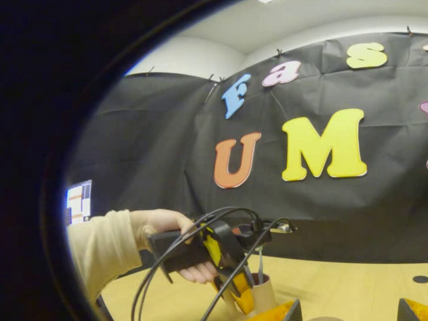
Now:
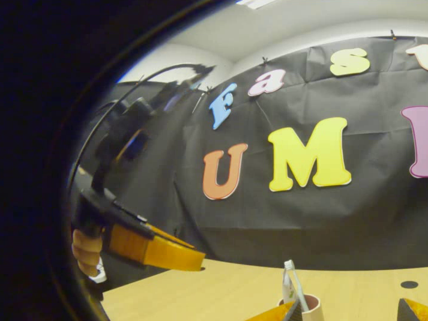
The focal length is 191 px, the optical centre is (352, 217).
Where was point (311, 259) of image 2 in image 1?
[323, 250]
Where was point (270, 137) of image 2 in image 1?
[284, 127]
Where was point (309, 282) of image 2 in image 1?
[320, 274]
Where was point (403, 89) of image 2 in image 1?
[421, 84]
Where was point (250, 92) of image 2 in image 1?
[264, 82]
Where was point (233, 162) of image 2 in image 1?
[246, 151]
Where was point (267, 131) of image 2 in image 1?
[281, 121]
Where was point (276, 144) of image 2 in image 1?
[290, 133]
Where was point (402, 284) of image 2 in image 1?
[414, 278]
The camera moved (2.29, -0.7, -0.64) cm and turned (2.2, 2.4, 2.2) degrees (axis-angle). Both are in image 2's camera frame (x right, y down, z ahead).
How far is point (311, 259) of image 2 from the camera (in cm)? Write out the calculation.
Match in image 1: (323, 250)
Lens distortion: too large to triangulate
Depth by eye ≈ 75.8 cm
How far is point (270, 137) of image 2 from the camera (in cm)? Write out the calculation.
Match in image 1: (284, 127)
Lens distortion: too large to triangulate
Depth by eye ≈ 75.1 cm
